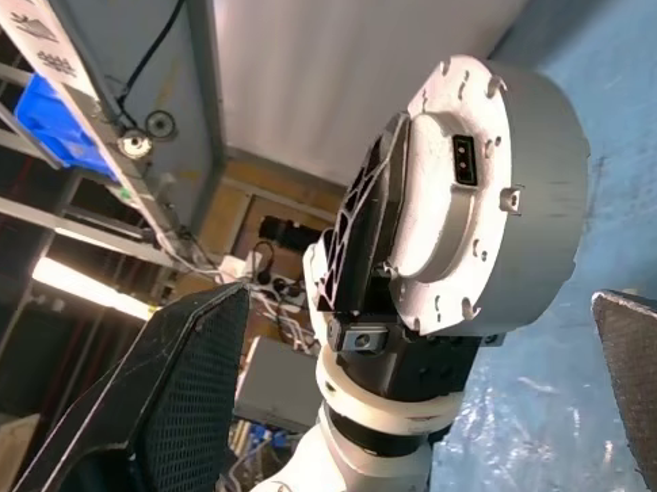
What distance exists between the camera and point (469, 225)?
139 mm

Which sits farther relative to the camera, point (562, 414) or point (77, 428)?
point (562, 414)

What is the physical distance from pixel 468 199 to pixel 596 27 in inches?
16.08

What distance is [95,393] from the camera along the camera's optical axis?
67mm

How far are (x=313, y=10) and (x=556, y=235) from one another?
32.09 inches

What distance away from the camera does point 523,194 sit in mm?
120

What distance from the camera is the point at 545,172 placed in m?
0.122

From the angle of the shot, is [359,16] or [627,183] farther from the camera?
[359,16]

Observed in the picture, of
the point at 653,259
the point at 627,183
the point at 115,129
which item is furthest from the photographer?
the point at 115,129

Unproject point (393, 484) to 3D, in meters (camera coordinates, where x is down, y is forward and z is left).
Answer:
(0.102, 0.227, -0.028)

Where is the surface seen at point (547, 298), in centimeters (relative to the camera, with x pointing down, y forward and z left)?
(1.4, 13.4, -5.6)

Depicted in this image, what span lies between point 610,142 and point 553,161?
0.274 m

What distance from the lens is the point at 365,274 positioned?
188 mm

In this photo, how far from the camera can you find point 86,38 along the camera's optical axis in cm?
53.1

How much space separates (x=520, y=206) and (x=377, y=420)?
0.118 meters

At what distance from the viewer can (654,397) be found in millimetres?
81

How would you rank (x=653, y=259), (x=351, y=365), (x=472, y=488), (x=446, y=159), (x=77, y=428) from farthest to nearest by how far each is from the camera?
(x=472, y=488) → (x=653, y=259) → (x=351, y=365) → (x=446, y=159) → (x=77, y=428)

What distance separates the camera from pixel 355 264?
0.191 m

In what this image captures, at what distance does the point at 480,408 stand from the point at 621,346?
1.074 ft

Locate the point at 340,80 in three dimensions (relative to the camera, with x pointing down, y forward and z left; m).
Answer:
(-0.308, 1.000, -0.024)

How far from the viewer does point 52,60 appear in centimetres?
52.1

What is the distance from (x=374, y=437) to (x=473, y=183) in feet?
0.423

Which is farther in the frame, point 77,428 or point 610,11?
point 610,11
